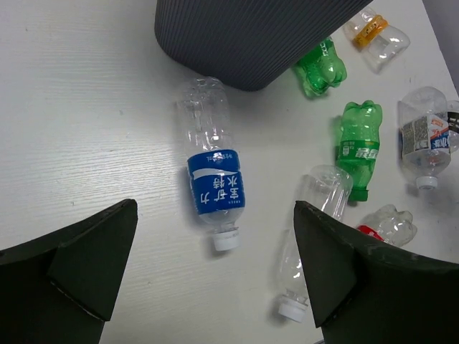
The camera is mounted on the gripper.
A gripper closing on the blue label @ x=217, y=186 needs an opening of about 2.3 inches.
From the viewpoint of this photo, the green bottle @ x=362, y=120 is 17.1 inches away.
